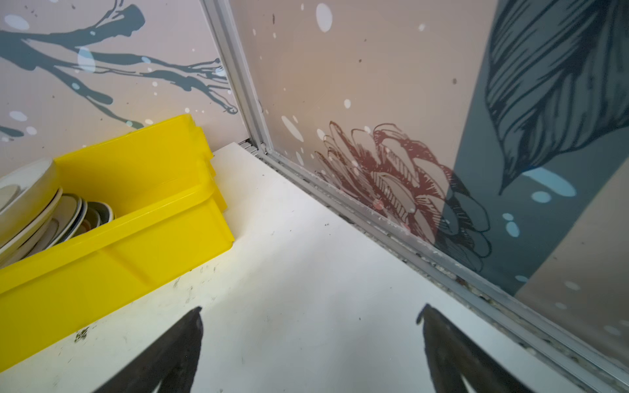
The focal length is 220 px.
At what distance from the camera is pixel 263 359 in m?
0.19

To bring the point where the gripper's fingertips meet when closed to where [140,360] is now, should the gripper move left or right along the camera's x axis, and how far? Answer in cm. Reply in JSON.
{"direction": "left", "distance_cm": 5.1}

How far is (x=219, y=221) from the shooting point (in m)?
0.24

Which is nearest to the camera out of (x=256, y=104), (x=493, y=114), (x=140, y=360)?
(x=140, y=360)

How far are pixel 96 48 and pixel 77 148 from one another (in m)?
0.15

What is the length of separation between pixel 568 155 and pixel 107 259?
36.7 cm

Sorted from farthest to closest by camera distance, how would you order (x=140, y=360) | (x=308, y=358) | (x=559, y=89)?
(x=308, y=358), (x=559, y=89), (x=140, y=360)

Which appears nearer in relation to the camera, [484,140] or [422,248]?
[484,140]

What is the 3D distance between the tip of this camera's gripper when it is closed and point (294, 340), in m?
0.12

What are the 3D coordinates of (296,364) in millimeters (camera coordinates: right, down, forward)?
(-14, 132, 181)

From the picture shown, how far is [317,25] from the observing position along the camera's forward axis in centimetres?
24.0

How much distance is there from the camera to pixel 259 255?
265 mm

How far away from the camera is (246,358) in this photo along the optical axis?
191 mm

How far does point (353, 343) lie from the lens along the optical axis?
0.610 ft

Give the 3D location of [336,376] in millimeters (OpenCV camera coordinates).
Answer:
(18, 134, 172)

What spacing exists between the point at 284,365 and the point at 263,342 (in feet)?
0.09

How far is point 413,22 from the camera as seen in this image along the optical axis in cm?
16.8

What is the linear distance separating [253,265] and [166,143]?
269 millimetres

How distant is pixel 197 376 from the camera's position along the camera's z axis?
18.7 cm

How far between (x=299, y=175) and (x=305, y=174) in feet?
0.05

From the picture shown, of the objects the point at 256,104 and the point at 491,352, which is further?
the point at 256,104

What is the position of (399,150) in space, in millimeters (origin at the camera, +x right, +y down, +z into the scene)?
(95, -44, 244)

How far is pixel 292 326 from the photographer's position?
203 millimetres

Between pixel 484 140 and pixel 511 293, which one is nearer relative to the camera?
pixel 484 140

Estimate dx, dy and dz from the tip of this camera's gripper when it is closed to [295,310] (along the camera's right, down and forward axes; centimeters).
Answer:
(-1.7, 5.6, 11.9)

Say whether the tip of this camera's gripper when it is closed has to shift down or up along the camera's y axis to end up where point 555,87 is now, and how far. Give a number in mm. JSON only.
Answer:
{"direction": "up", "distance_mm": 109}

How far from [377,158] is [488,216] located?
125 millimetres
